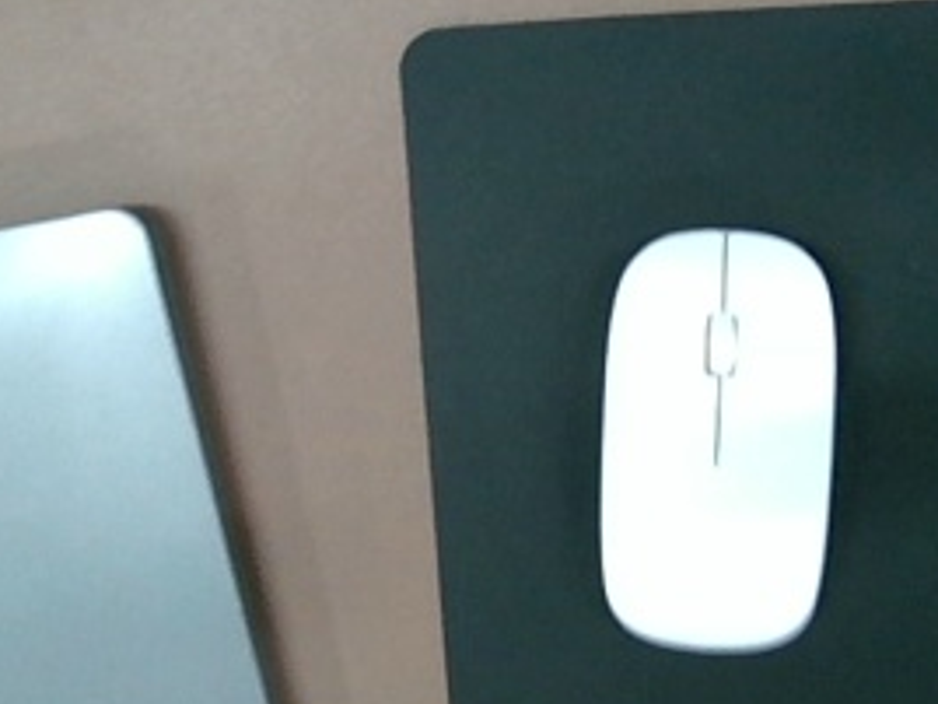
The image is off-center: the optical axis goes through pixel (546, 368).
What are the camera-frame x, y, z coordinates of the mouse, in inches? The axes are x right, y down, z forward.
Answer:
[1.7, 0.6, 13.4]
